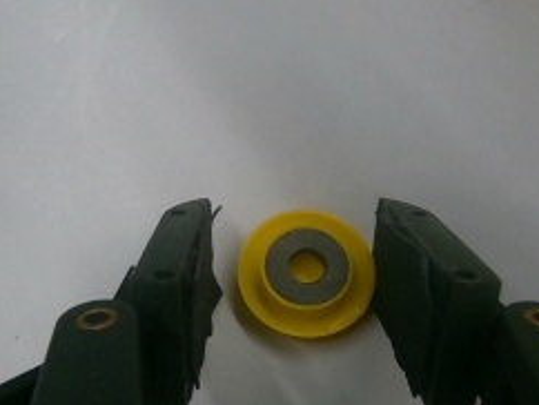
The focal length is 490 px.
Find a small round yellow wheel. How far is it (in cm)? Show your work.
Position in the image: (306, 263)
Endpoints: (239, 274), (373, 274)
Apparent size = 373 − 239 = 134 px
True size ≈ 2.5 cm
Depth = focal length × true size / apparent size = 490 × 2.5 / 134 = 9.1 cm
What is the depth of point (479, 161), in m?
0.13
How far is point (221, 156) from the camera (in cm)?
12.6
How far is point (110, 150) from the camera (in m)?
0.13
